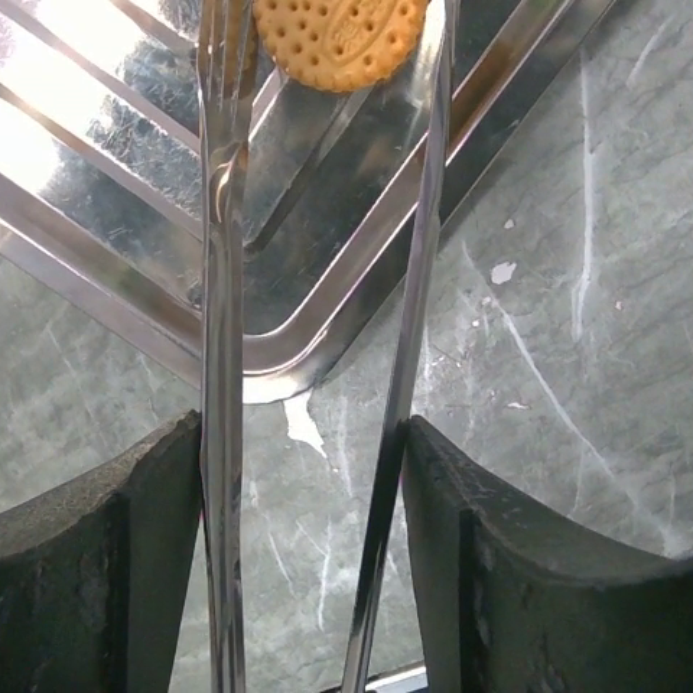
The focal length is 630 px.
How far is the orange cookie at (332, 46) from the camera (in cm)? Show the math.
Real size: about 4.1 cm
Edges: (266, 46), (413, 46)
Apparent size = 413 - 266 = 147 px
Distance = focal length * real size / apparent size = 630 * 4.1 / 147 = 17.6 cm
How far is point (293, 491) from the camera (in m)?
0.235
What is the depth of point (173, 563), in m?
0.108
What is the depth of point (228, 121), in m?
0.194
